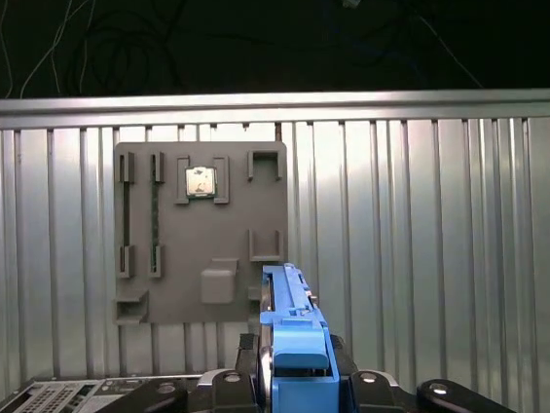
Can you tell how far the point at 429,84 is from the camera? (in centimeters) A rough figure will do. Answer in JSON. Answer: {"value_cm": 135}
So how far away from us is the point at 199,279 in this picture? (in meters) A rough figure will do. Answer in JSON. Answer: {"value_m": 0.46}
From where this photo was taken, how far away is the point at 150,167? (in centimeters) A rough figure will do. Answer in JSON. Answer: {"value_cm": 44}
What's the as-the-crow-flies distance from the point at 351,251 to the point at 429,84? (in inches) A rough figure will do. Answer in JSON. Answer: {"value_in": 43}
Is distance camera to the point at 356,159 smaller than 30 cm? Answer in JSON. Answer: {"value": false}
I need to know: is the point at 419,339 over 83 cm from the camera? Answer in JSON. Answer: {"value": false}
